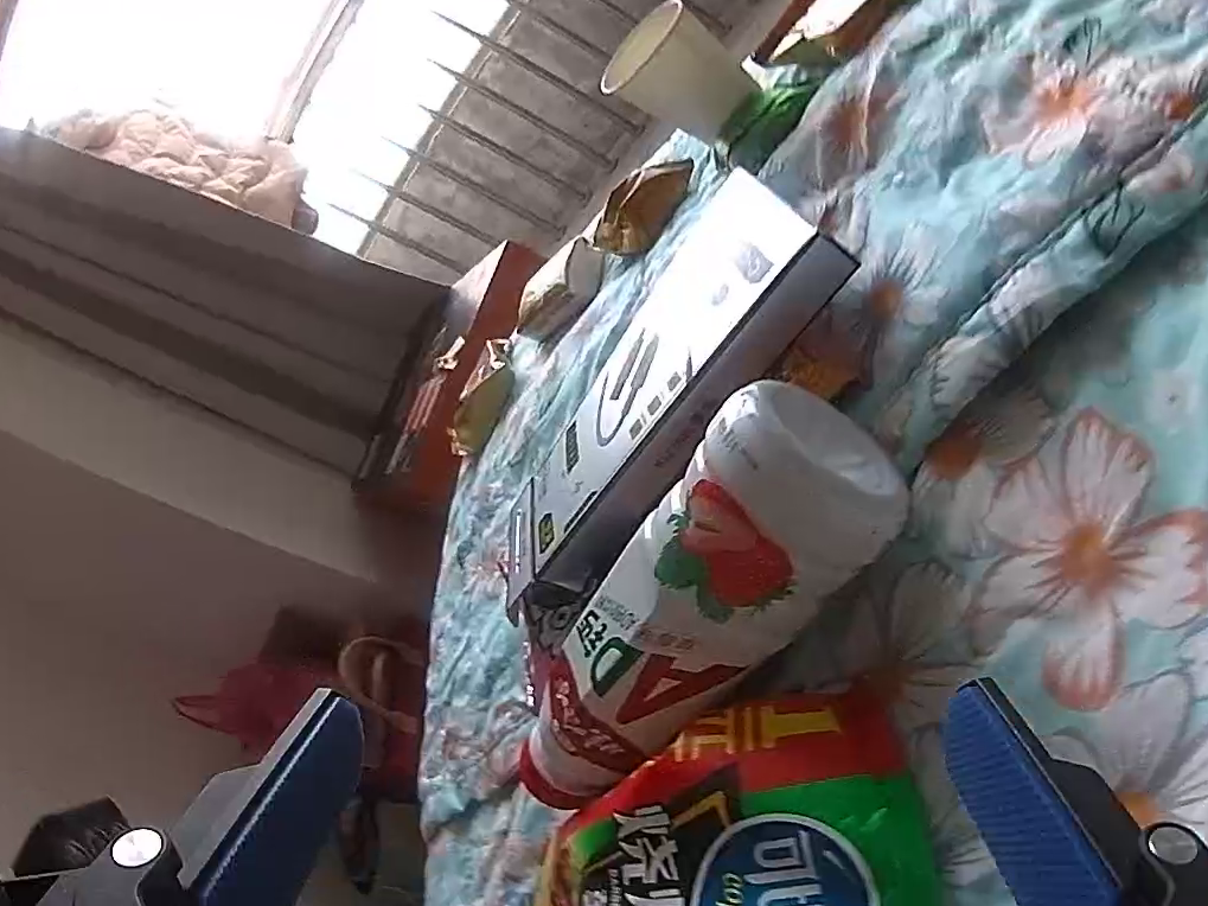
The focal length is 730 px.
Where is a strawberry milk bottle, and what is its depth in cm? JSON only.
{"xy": [788, 495], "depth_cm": 18.9}
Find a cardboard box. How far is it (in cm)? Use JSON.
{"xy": [749, 275], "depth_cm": 25.5}
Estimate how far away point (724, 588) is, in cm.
20.4
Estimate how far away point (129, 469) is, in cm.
111.2
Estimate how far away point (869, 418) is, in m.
0.239
